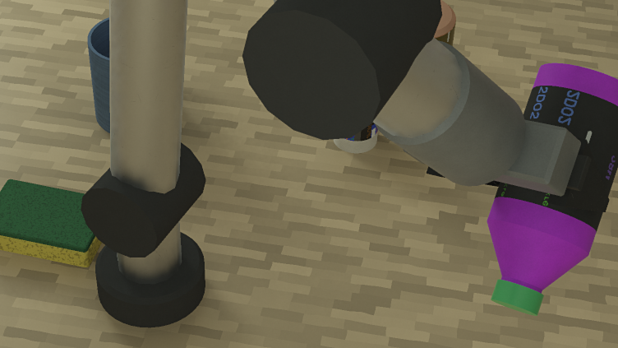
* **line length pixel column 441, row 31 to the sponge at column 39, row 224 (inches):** 15.7
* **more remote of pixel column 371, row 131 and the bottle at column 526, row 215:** pixel column 371, row 131
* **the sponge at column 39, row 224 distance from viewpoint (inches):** 40.4
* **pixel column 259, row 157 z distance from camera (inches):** 44.7
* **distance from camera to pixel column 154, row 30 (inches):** 31.2
